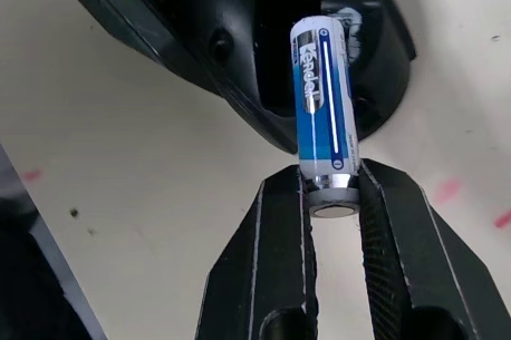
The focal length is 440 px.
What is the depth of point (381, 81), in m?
0.13
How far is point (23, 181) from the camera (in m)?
0.18
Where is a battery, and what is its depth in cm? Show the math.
Position in the image: (324, 115)
Endpoints: (296, 118), (353, 112)
Size in the image = √((353 - 296)² + (118 - 112)²) = 57 px
Real size ≈ 1.3 cm
Depth = focal length · real size / size in the image = 440 · 1.3 / 57 = 10.0 cm
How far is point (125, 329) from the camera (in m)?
0.16
